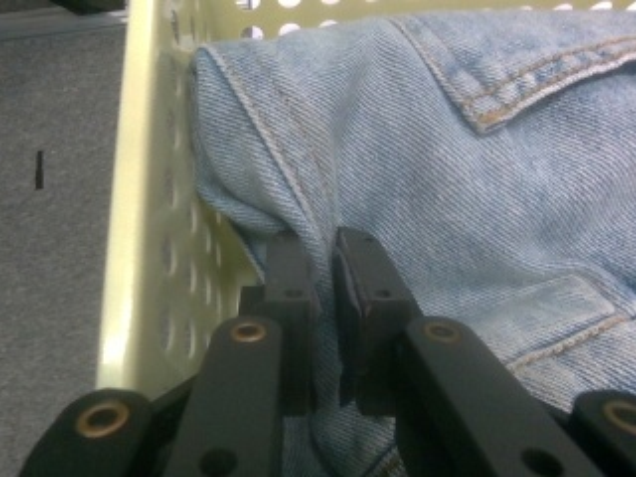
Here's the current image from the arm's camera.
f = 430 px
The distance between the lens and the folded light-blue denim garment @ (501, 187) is 9.0 centimeters.
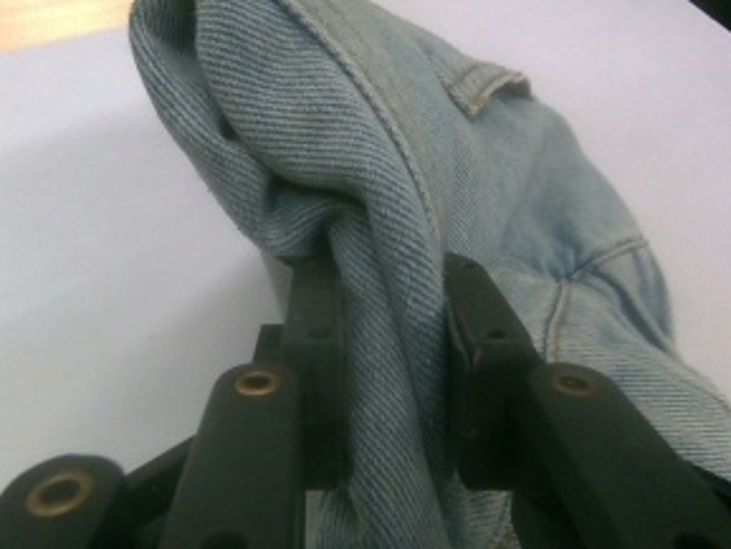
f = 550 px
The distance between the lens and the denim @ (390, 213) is 8.3 centimeters.
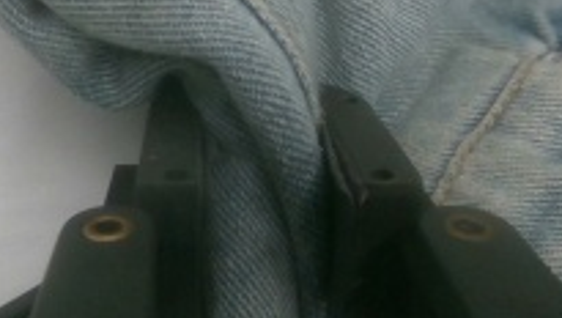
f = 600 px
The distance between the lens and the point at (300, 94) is 8.1 centimeters.
